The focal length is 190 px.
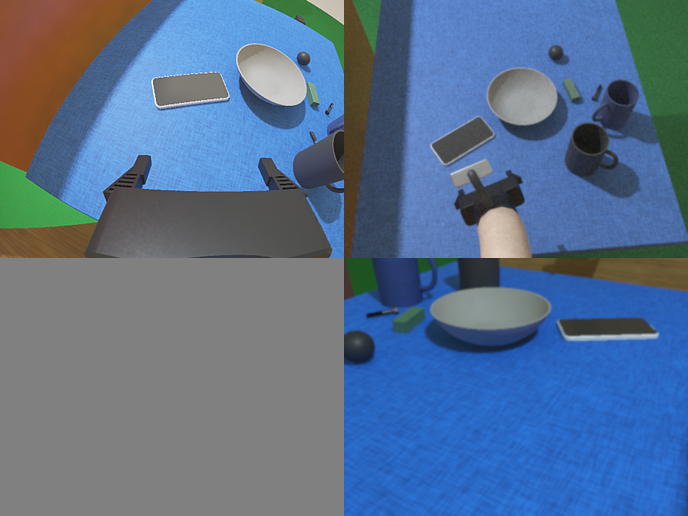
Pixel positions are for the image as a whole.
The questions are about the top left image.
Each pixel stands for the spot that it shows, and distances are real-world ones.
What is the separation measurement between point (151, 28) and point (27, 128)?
0.412m

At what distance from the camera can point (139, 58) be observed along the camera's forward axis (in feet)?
1.329

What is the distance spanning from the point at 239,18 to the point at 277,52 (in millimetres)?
219

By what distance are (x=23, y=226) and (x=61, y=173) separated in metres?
1.236

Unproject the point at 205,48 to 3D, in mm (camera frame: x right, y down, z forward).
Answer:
(79, -200, 430)

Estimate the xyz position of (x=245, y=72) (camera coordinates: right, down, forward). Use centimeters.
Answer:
(16.5, -13.0, 39.2)

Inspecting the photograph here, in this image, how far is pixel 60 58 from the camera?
418mm

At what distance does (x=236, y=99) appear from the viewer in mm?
369

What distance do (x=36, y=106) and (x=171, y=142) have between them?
1.189ft

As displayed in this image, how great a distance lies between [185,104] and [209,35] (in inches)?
9.45

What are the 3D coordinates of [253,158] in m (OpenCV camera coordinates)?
(0.149, 0.054, 0.316)

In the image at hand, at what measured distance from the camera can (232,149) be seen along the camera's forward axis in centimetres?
32.2

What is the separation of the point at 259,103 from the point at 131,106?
26.5 centimetres

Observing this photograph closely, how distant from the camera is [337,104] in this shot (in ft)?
1.293

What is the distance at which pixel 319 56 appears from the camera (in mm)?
480

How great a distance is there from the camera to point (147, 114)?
344 mm

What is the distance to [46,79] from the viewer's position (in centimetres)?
39.8

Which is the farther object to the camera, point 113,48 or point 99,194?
point 113,48

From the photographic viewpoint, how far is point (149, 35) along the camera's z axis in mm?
443
